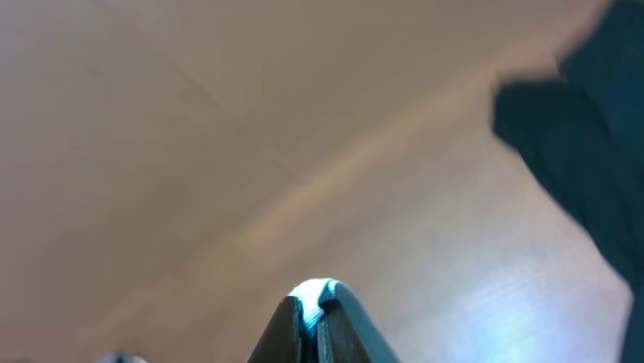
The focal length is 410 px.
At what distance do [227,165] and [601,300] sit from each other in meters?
0.605

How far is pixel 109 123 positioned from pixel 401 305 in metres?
0.527

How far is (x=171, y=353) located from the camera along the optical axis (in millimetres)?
800

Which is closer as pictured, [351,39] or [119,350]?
[351,39]

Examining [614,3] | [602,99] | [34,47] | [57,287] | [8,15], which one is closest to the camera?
[8,15]

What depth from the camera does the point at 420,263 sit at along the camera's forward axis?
2.122ft

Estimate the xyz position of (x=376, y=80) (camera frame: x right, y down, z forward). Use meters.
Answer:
(0.098, -0.184, 0.743)

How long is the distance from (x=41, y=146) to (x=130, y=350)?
48.0 cm

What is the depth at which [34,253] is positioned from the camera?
0.757 meters

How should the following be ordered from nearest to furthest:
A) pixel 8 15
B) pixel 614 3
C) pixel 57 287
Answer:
pixel 8 15
pixel 614 3
pixel 57 287

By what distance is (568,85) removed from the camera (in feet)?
2.141

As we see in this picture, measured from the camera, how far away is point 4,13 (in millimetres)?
469

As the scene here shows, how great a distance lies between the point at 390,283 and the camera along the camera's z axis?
2.147ft

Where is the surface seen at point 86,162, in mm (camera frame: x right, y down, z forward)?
(-385, -31, 655)

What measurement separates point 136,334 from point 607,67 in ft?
3.293

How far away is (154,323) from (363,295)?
47.7cm

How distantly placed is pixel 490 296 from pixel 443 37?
1.449 ft

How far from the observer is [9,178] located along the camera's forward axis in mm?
626

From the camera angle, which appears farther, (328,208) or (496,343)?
(328,208)

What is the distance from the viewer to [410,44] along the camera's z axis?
0.714 m

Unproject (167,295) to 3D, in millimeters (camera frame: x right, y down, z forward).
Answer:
(-335, 246, 884)

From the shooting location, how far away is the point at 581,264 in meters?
0.540

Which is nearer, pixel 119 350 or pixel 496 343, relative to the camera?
pixel 496 343
